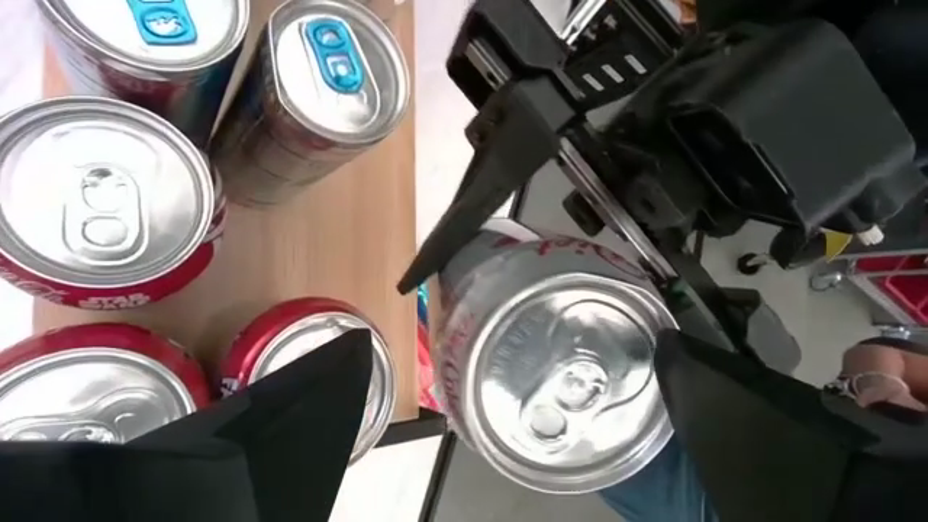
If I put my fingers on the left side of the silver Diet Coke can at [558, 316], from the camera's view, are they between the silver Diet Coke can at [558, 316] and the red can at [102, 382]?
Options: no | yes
yes
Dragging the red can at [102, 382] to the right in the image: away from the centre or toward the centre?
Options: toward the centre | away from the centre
toward the centre
